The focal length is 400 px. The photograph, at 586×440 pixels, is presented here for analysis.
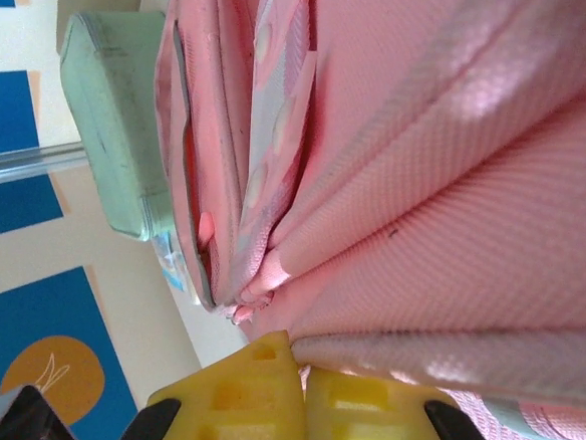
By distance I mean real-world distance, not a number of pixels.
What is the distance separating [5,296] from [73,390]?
0.213 m

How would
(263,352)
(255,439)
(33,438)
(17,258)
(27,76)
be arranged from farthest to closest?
1. (17,258)
2. (27,76)
3. (33,438)
4. (263,352)
5. (255,439)

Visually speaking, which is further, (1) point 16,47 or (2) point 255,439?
(1) point 16,47

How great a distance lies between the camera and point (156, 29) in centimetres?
43.0

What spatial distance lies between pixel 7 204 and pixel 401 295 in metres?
0.900

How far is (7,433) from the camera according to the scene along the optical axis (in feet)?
0.431

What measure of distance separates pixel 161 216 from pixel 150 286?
44.9 centimetres

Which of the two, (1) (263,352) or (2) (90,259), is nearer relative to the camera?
(1) (263,352)

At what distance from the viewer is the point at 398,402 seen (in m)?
0.064

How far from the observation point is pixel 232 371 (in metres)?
0.074

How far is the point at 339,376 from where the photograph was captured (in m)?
0.073

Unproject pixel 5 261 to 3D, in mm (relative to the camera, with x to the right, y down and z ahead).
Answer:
(-539, 78, 739)

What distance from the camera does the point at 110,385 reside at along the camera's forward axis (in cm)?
76.0

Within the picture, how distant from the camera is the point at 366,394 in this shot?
0.070 metres

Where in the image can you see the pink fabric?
[451, 224]

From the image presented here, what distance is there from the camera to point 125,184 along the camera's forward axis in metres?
0.443

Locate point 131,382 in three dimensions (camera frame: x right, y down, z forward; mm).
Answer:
(-316, 318, 777)

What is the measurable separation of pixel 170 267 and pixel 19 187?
36.0cm
